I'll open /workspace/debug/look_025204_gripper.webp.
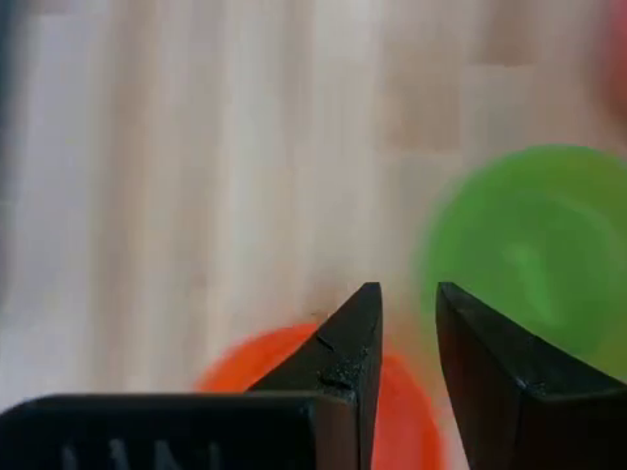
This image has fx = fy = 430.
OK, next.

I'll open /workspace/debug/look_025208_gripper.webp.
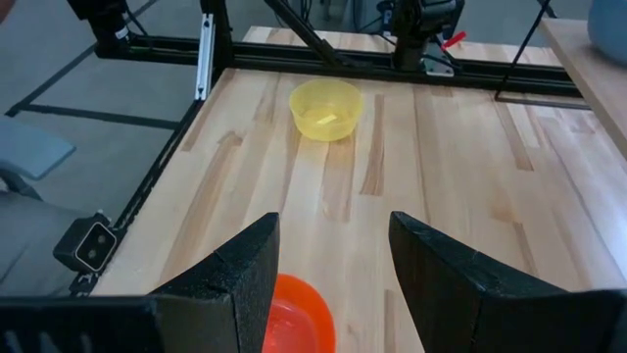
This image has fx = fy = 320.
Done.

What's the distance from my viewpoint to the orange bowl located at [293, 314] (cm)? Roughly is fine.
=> 33 cm.
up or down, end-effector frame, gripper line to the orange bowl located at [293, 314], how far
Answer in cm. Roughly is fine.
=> Down: 19 cm.
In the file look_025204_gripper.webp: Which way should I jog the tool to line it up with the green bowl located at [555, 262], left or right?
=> Right.
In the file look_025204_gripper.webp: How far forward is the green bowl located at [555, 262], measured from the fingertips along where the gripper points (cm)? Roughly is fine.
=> 10 cm.
